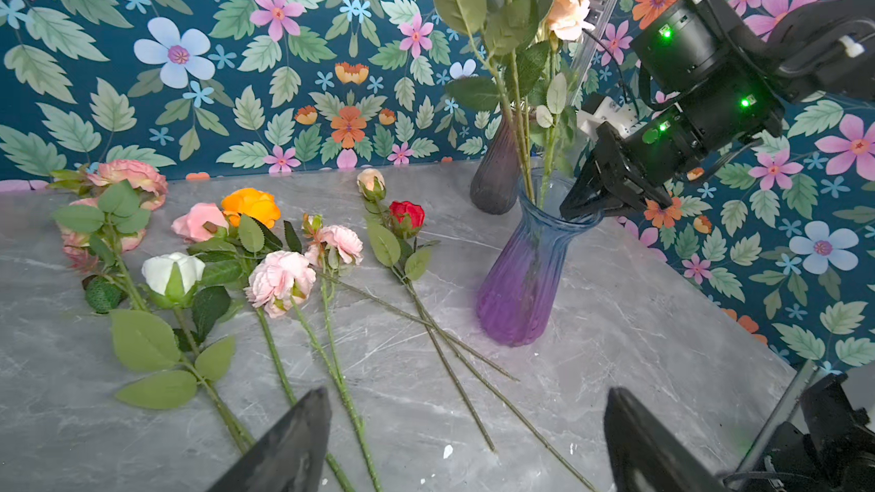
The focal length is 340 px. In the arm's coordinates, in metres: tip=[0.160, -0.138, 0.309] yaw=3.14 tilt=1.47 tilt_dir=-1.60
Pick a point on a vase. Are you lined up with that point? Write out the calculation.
Vase: at (516, 294)
Going straight down, the gripper lands: below the picture
Offset right in the picture ≈ 0.114 m
Offset up in the picture ≈ 0.253 m
Picture right, in the arm's axes = (cos(yaw), sin(yaw)) = (cos(3.14), sin(3.14)) = (-1.000, 0.002)
Picture up, in the arm's axes = (-sin(yaw), cos(yaw)) = (-0.002, -1.000)
Move = offset right · picture right + offset up · picture up = 0.114 · (-1.000, 0.002) + 0.253 · (-0.002, -1.000) = (-0.115, -0.253) m
Target = tip + move = (0.160, -0.138) + (-0.115, -0.253) = (0.045, -0.391) m
Distance to move = √((-0.115)² + (-0.253)²) = 0.278 m
Lined up (within 0.02 m)? 0.278 ≥ 0.02, so no
